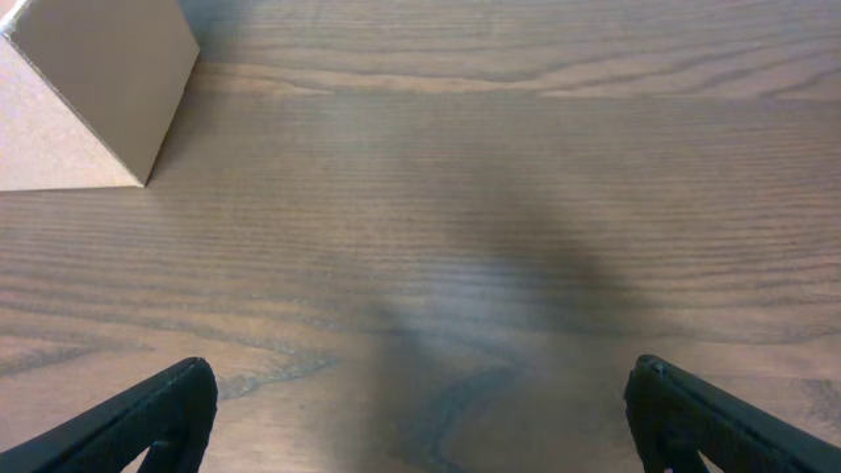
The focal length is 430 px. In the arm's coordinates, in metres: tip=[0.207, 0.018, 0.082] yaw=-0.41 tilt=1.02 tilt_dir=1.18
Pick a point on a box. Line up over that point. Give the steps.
Box: at (97, 54)
Spot straight below the gripper: (425, 448)
Error right in the image ≈ -0.163 m
Error up in the image ≈ 0.170 m
Image right, in the arm's axes = (cos(yaw), sin(yaw)) = (cos(-0.41), sin(-0.41)) = (0.917, -0.399)
Image up, in the arm's axes = (-sin(yaw), cos(yaw)) = (0.399, 0.917)
Move = error right * image right + error up * image up = -0.163 * (0.917, -0.399) + 0.170 * (0.399, 0.917) = (-0.082, 0.221) m
Goal = tip + move = (0.207, 0.018) + (-0.082, 0.221) = (0.125, 0.239) m
Distance to move = sqrt((-0.082)^2 + 0.221^2) = 0.236 m
Lined up before the move (within 0.02 m)? 0.236 >= 0.02, so no
